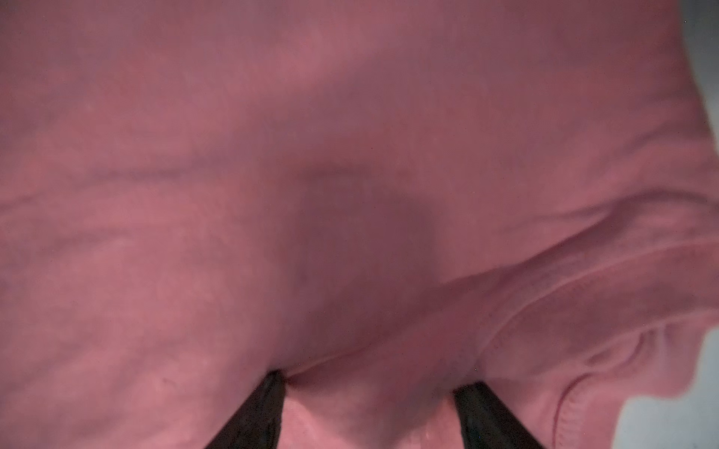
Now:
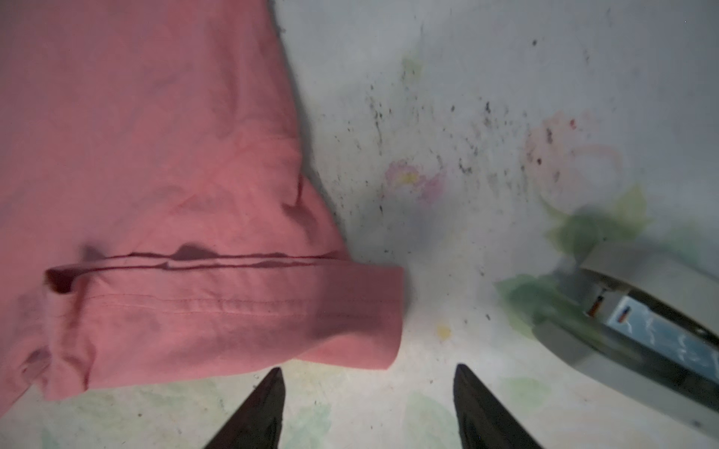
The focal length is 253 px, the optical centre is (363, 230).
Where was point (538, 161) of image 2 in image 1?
out of view
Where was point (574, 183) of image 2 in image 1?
out of view
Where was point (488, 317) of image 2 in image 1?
out of view
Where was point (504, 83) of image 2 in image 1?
out of view
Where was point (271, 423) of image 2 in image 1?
on the gripper
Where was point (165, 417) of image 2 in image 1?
out of view
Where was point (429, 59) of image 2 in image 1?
out of view
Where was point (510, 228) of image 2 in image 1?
out of view
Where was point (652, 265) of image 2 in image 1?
out of view
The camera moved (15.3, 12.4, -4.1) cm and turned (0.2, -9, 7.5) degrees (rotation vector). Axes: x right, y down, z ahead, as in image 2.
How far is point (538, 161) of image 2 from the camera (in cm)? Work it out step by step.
In image 1: out of view, so can't triangulate
Depth ≈ 11.0 cm
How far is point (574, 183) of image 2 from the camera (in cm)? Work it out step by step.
In image 1: out of view, so can't triangulate
Depth ≈ 10.8 cm
